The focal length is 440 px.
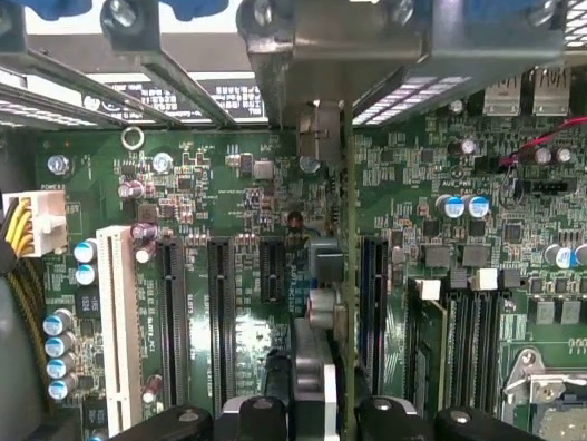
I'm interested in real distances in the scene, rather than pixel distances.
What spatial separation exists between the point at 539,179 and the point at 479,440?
120mm

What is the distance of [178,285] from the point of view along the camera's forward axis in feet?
0.581

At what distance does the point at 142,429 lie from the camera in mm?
91

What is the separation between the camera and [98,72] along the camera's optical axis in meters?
0.171

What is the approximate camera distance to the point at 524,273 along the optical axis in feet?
0.595

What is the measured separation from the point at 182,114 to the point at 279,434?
12.7cm

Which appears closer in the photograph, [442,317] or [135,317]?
[442,317]

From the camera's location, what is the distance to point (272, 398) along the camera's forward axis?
10.8 cm

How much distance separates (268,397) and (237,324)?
7.4 centimetres

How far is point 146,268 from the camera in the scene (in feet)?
0.577

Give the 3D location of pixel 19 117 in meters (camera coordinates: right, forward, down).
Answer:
(-0.084, 0.132, -0.031)

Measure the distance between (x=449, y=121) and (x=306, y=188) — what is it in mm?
62

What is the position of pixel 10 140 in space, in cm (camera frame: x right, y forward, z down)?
(-10.9, 16.6, -3.1)

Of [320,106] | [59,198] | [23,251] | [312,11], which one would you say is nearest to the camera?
[312,11]

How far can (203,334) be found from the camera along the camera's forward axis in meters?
0.180

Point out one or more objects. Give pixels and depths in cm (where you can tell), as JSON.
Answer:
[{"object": "green motherboard", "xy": [218, 190], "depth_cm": 17.5}, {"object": "yellow-wire connector", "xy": [32, 225]}, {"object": "gpu", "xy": [323, 280]}]

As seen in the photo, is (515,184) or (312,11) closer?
(312,11)

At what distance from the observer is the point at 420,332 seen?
17.4cm
